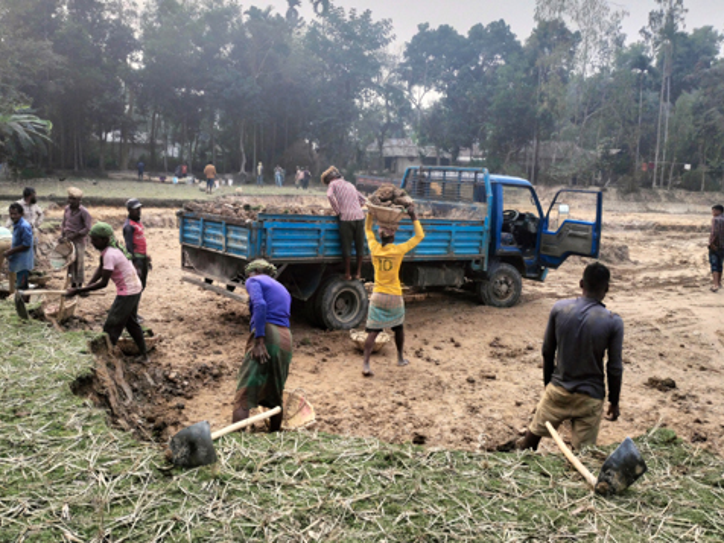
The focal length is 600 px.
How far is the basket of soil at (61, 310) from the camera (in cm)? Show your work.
Edge pixels: (42, 310), (77, 300)
Actual size ≈ 39.8 cm
Apparent size = √((77 - 42)² + (310 - 300)²) = 36 px
Distance from the camera = focal length × actual size / apparent size = 600 × 39.8 / 36 = 663.3 cm
